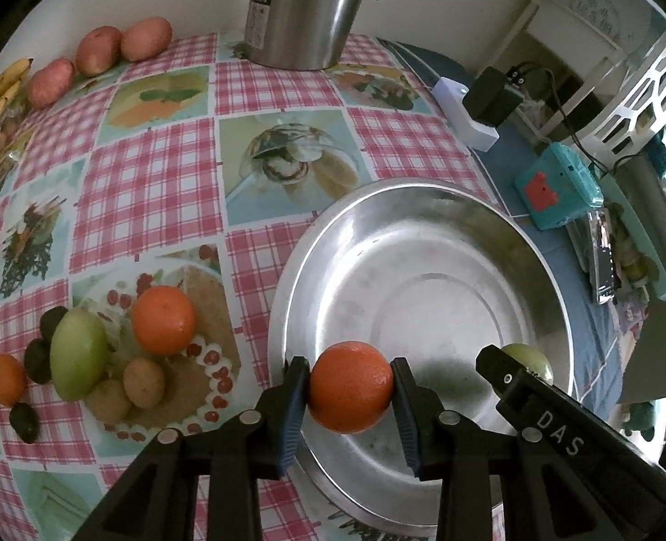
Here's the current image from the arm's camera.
The distance from the camera to the pink-checked cloth at pixel (153, 187) minus the distance to the orange at pixel (350, 393) comes out to 8 cm.
The estimated distance from the orange at pixel (350, 393) to the steel bowl at pixel (542, 285) is 20 cm.
The depth at the steel bowl at pixel (542, 285) is 19 cm.
